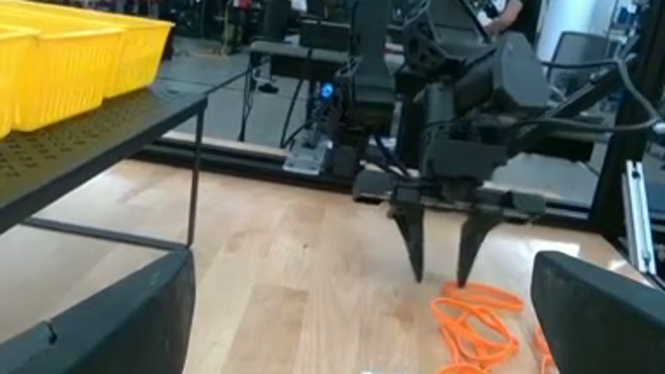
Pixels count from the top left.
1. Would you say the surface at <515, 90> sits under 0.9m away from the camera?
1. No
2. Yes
2. Yes
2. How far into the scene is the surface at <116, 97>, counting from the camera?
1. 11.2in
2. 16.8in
2. 16.8in
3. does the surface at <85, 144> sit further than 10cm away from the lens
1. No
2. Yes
2. Yes
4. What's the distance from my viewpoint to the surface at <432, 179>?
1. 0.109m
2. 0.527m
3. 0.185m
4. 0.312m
2. 0.527m
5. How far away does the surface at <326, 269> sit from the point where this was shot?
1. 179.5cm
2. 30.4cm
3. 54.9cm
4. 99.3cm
3. 54.9cm
